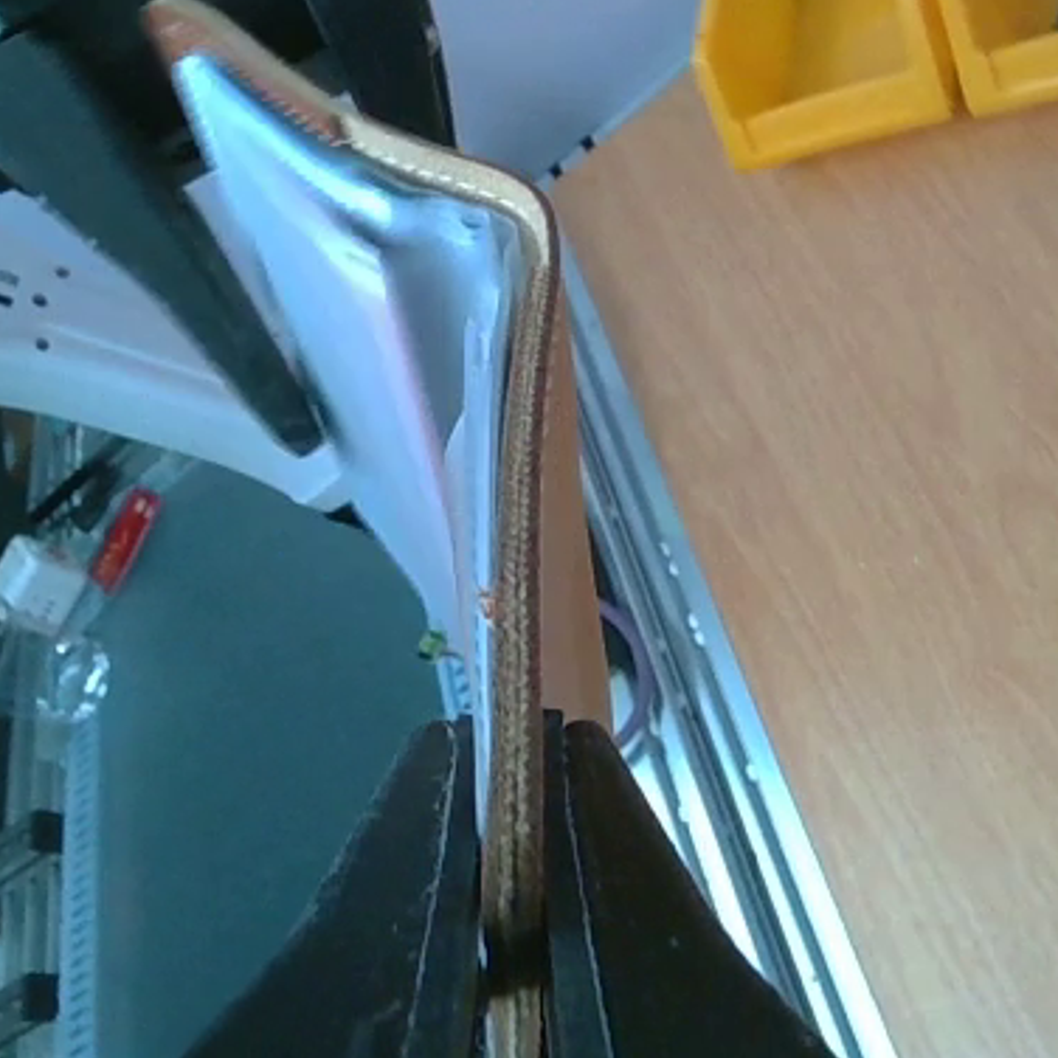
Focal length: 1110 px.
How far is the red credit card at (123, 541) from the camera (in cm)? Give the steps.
Actual span ≈ 8.7 cm
Edges: (101, 585), (149, 490)
Apparent span = √((149 - 101)² + (585 - 490)²) = 106 px
Depth = focal length · actual span / apparent span = 1110 · 8.7 / 106 = 91.1 cm
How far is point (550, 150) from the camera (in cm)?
82.8
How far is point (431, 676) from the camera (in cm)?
63.9
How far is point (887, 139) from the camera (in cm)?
58.0
